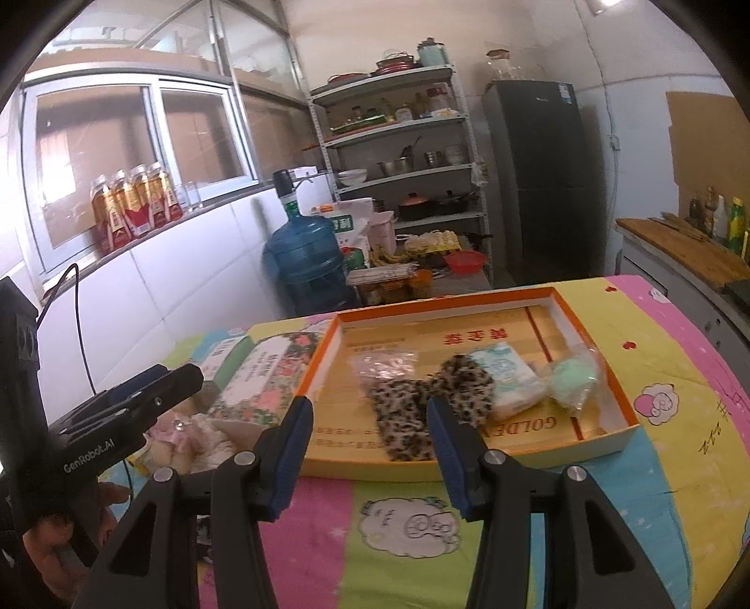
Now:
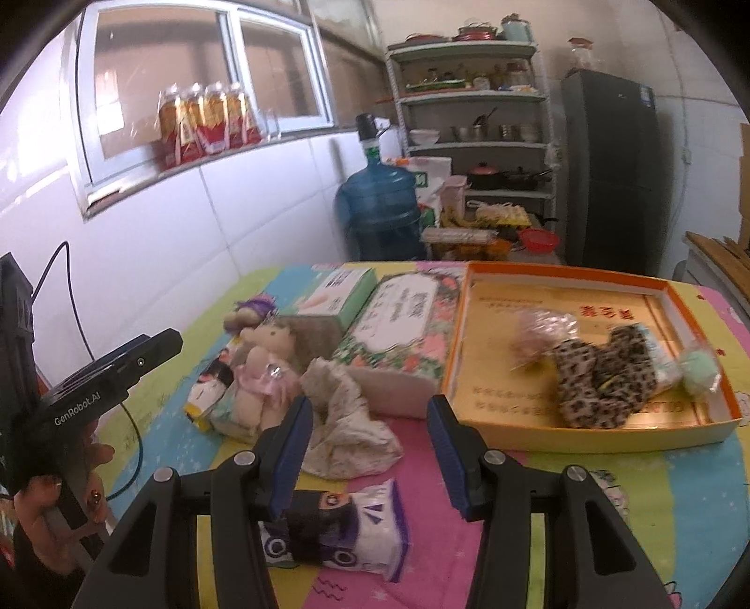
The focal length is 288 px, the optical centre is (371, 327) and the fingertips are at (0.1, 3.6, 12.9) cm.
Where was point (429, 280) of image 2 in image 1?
[285, 341]
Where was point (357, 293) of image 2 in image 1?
[230, 360]
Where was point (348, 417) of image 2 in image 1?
[213, 456]
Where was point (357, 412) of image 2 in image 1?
[221, 452]
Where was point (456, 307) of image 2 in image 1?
[304, 361]
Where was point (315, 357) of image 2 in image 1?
[198, 413]
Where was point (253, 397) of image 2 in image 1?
[163, 445]
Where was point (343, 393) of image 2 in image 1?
[206, 438]
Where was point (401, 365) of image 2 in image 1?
[241, 416]
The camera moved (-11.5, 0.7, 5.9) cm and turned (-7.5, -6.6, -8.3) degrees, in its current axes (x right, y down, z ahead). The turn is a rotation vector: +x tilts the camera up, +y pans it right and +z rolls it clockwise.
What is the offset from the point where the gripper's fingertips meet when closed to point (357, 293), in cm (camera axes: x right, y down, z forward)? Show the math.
Match in image 1: (230, 360)
Lens distortion: too large to triangulate
Estimated depth ≈ 26.8 cm
Right of the camera = (x − centre x) × depth ÷ focal length = (357 − 371) × 26.8 ÷ 288 = -1.3 cm
Down from the camera = (y − centre y) × depth ÷ focal length = (293 − 327) × 26.8 ÷ 288 = -3.2 cm
Offset = (right, down, depth) − fingertips = (-1.3, -3.2, 26.8) − (0.1, 3.6, 12.9) = (-1.4, -6.8, 13.9) cm
Is that point where the fingertips would close? no
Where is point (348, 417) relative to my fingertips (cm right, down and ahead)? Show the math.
Match in image 1: (213, 456)
Lens distortion: too large to triangulate
Estimated depth ≈ 18.3 cm
Right of the camera ≈ -1.5 cm
Down from the camera ≈ 6.0 cm
Offset = (right, down, depth) − fingertips = (-1.5, 6.0, 18.3) − (0.1, 3.6, 12.9) = (-1.6, 2.4, 5.4) cm
Is that point where the fingertips would close? no
